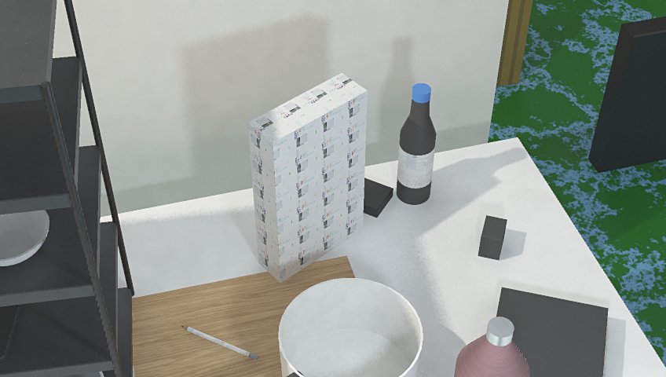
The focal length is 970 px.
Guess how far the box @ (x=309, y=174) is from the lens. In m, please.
Maybe 1.45 m.
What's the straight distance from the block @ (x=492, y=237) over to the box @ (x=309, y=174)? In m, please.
My estimate is 0.33 m.
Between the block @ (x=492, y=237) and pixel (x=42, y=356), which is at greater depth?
The block @ (x=492, y=237) is farther.
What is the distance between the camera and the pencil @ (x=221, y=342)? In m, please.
Roughly 1.47 m from the viewpoint.
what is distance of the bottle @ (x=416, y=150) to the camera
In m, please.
Its depth is about 1.60 m.
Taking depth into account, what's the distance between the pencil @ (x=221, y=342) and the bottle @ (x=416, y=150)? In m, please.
Somewhere around 0.45 m.
